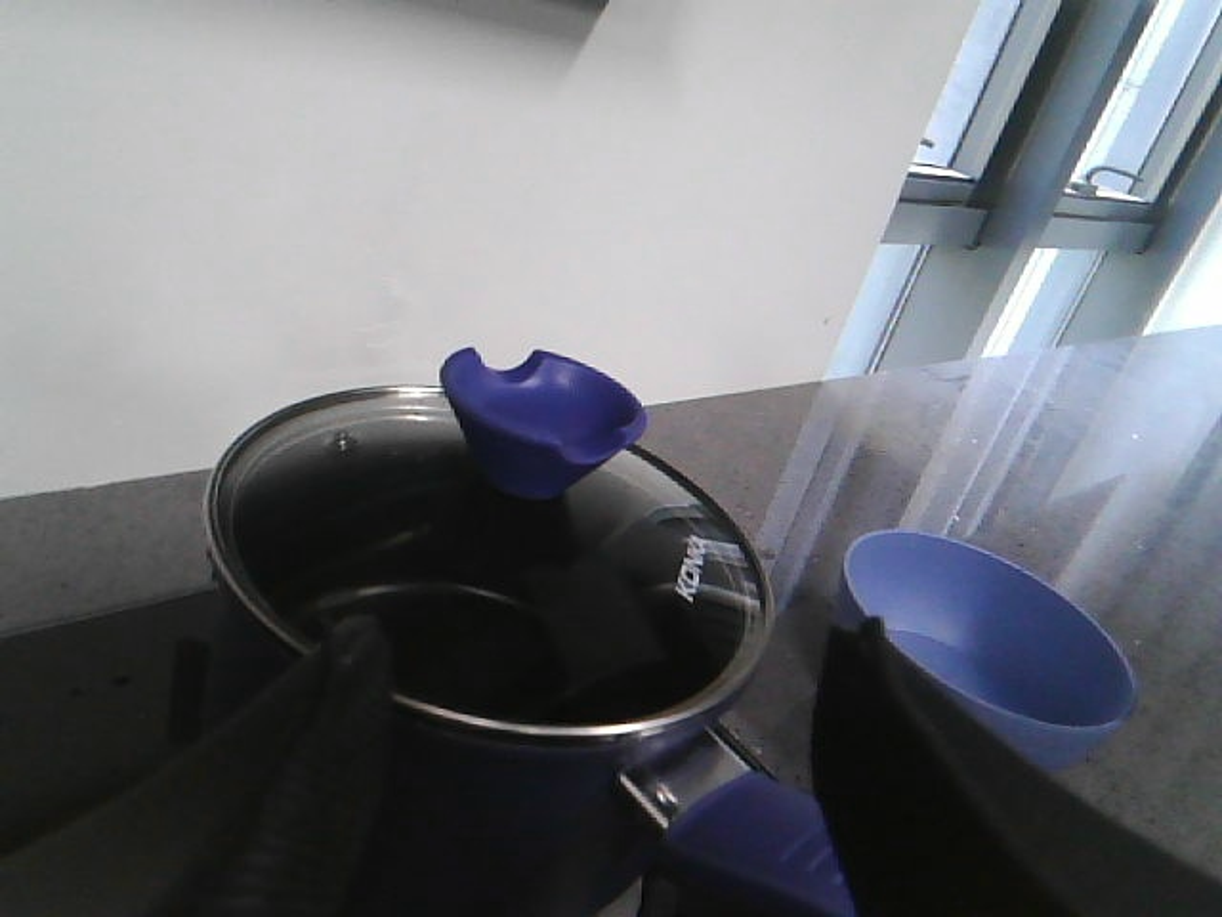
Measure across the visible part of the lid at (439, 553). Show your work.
Real size: about 16.2 cm
Endpoints: (211, 486), (760, 648)
Size in pixels = sqrt((760 - 211)^2 + (648 - 486)^2) = 572 px
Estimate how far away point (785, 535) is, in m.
0.629
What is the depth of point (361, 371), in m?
0.554
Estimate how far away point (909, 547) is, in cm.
53.5
